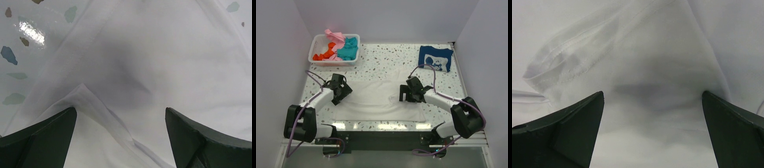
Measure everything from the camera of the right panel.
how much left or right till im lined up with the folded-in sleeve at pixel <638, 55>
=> It comes to 0.013 m to the left.
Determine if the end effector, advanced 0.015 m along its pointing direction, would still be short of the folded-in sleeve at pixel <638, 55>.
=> yes
